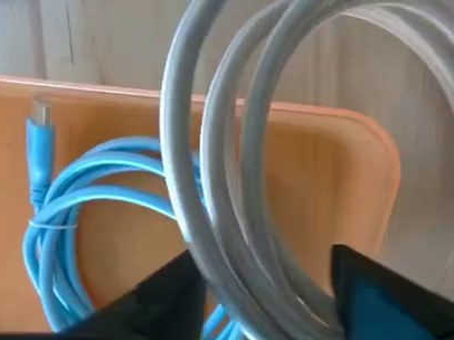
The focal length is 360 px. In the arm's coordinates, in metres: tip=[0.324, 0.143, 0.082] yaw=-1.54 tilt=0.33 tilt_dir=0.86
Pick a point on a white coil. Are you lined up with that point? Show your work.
White coil: pixel (256, 319)
Where the gripper would land: (275, 268)
Gap right in the picture ≈ -0.002 m
Gap up in the picture ≈ -0.008 m
Picture right, in the arm's axes = (cos(yaw), sin(yaw)) = (cos(-1.54), sin(-1.54)) = (0.031, -1.000)
Picture up, in the arm's axes = (-sin(yaw), cos(yaw)) = (1.000, 0.031)
Move = gap right × picture right + gap up × picture up = -0.002 × (0.031, -1.000) + (-0.008) × (1.000, 0.031) = (-0.008, 0.002) m
New position = tip + move = (0.324, 0.143) + (-0.008, 0.002) = (0.316, 0.145) m
Length of the move = √((-0.008)² + 0.002²) = 0.008 m
Lined up (within 0.02 m)? 0.008 < 0.02, so yes
